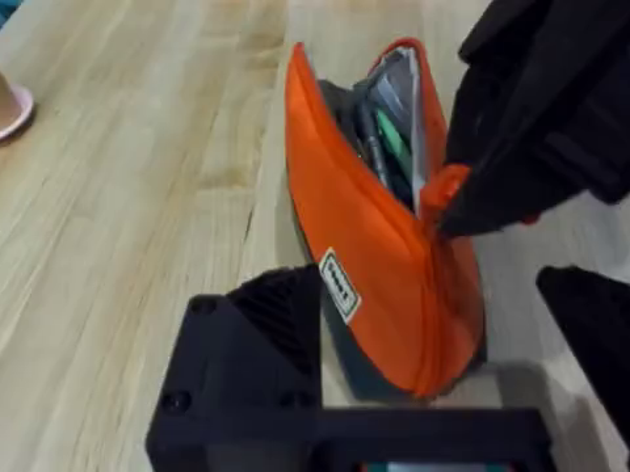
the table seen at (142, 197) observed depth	36.1 cm
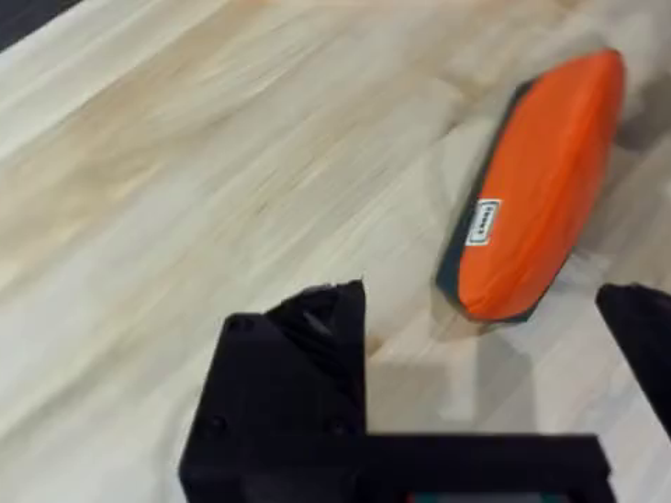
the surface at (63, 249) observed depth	40.2 cm
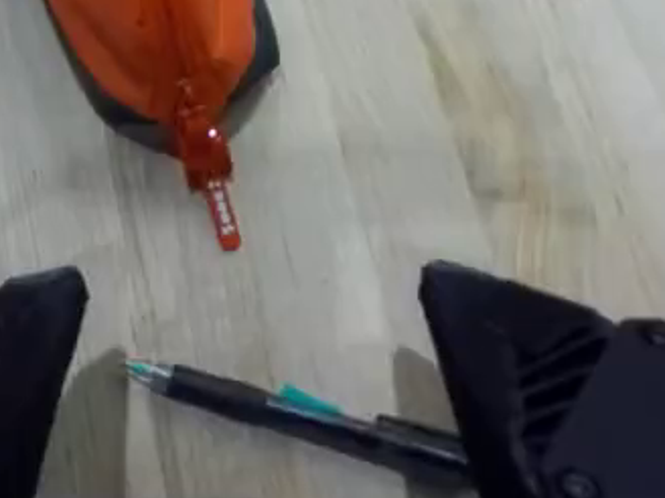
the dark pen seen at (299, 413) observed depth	25.3 cm
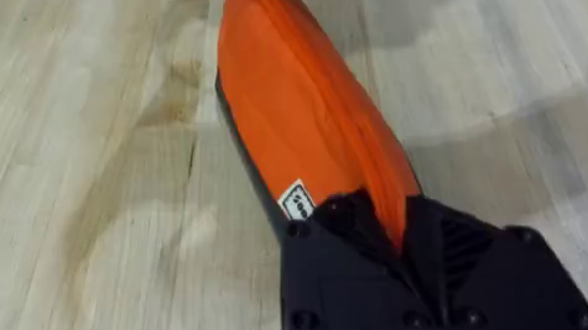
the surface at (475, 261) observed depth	12.3 cm
